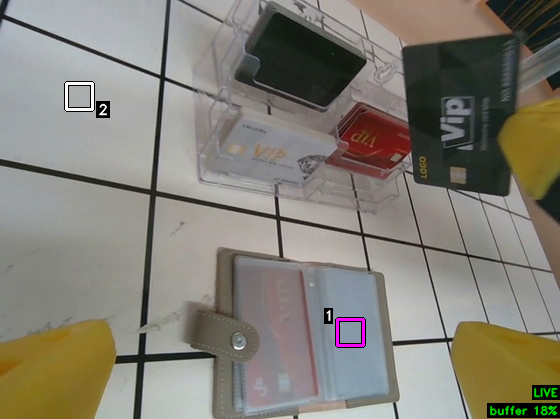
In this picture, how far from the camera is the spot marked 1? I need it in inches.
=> Looks like 10.4 in.
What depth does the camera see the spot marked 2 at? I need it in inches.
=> Maybe 8.6 in.
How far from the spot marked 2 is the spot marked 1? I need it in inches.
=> Somewhere around 9.9 in.
